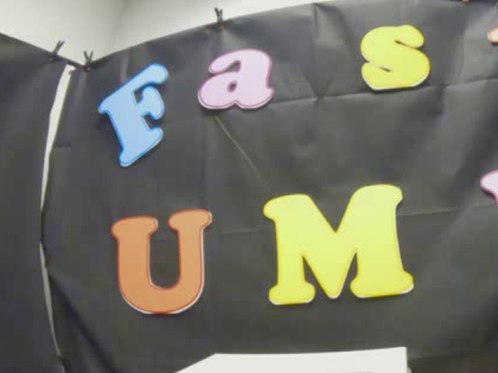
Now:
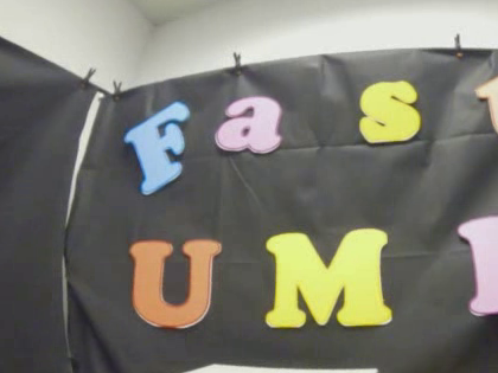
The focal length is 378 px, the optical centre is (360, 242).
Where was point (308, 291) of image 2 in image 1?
[316, 260]
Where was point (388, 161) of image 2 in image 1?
[396, 109]
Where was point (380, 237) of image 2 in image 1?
[393, 194]
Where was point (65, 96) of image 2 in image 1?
[32, 72]
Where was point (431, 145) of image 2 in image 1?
[442, 90]
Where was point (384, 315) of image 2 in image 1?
[404, 283]
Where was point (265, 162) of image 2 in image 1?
[256, 119]
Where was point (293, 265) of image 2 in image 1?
[296, 232]
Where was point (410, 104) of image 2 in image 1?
[417, 48]
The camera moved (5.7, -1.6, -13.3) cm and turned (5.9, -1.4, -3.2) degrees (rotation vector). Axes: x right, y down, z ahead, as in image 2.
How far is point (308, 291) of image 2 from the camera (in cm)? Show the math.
Match in image 1: (316, 260)
Lens distortion: too large to triangulate
Depth ~ 107.4 cm
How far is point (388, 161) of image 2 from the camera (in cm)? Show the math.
Match in image 1: (396, 109)
Lens distortion: too large to triangulate
Depth ~ 113.3 cm
